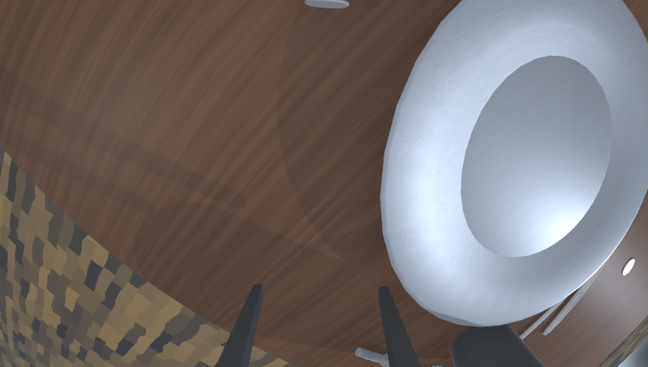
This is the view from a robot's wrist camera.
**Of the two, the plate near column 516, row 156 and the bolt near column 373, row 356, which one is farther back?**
bolt

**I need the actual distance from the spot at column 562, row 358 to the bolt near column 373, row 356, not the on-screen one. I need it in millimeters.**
331

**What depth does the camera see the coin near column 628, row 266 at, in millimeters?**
233

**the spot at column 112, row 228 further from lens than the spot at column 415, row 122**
yes

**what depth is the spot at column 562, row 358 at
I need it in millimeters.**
299

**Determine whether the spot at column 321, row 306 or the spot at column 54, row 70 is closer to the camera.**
spot at column 54, row 70

